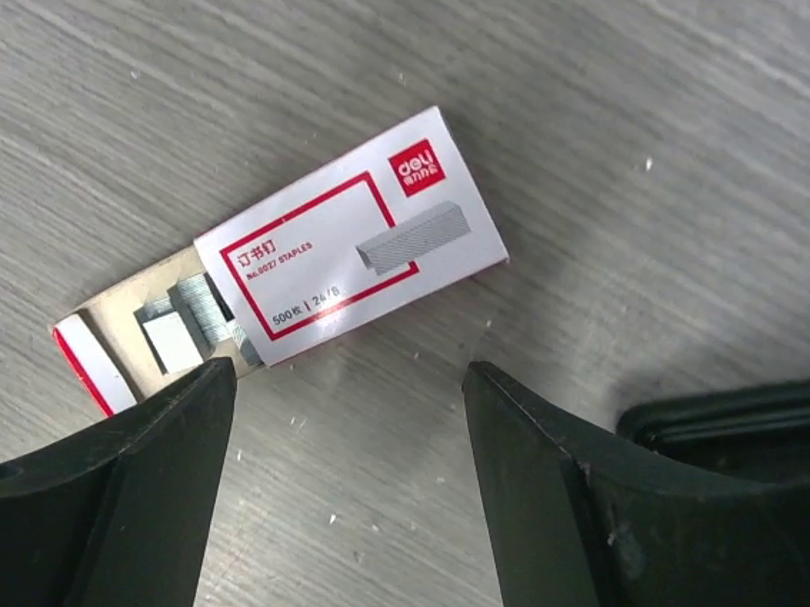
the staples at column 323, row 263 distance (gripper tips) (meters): 0.032
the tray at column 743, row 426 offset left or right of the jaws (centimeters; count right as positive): 9.5
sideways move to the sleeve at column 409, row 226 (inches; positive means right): 0.6
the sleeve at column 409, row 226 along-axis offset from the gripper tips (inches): 0.6
